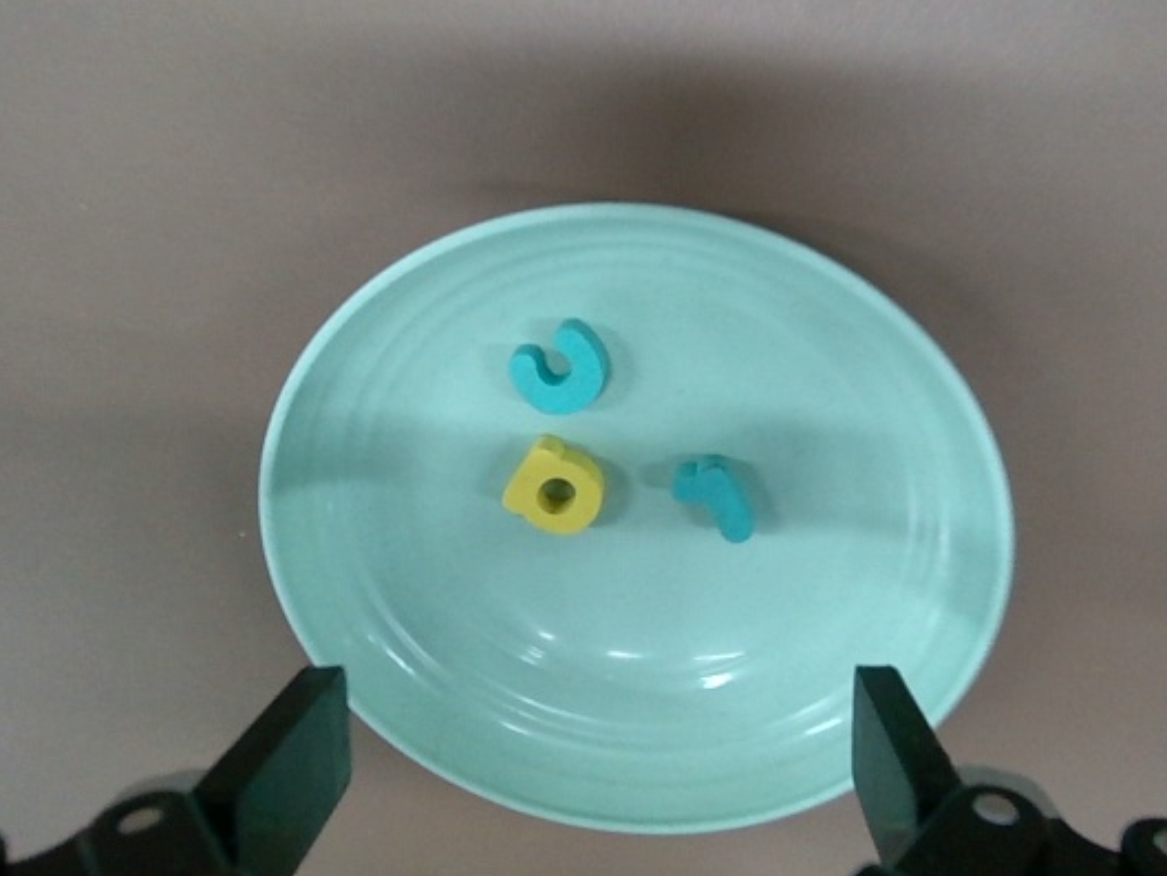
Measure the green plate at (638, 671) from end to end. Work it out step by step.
True size: about 19.2 cm
Endpoints: (263, 517), (1009, 517)
Size in the image = 1009 - 263 = 746 px
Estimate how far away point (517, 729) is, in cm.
26.9
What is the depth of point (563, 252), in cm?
20.8
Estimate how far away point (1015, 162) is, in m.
0.203
